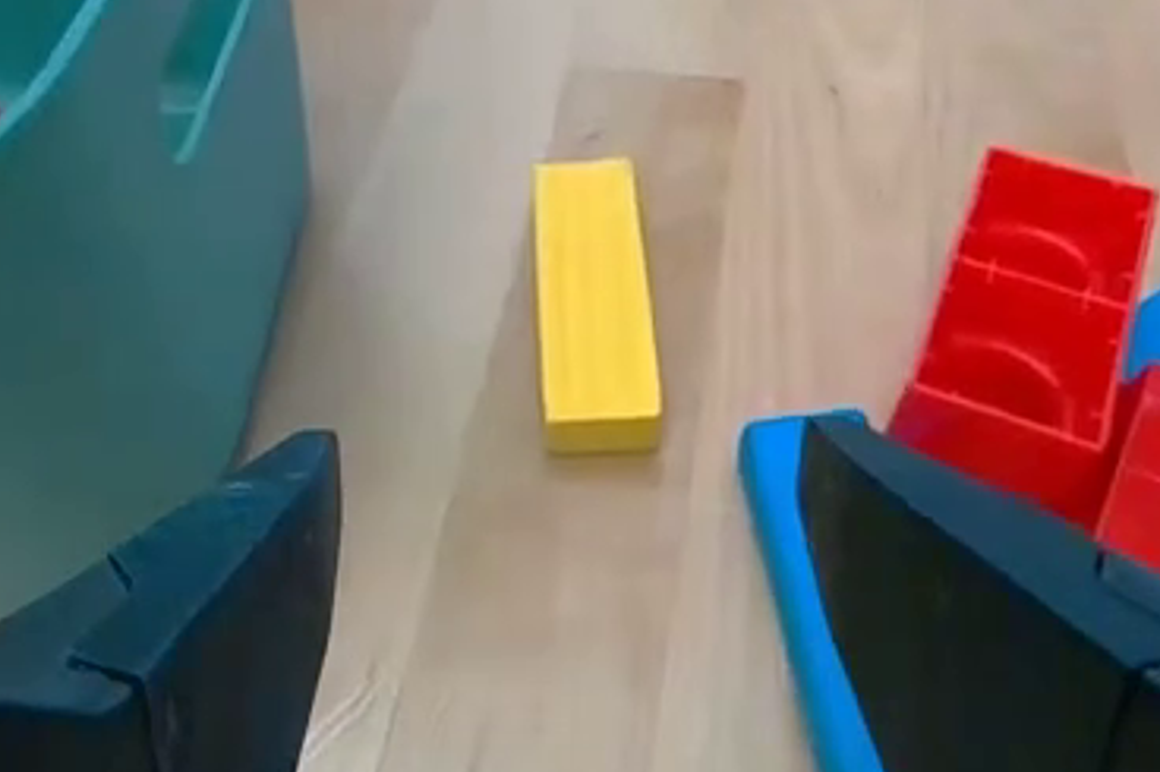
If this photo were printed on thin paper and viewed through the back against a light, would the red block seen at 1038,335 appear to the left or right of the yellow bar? left
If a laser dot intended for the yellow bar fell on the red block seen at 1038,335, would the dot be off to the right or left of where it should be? right
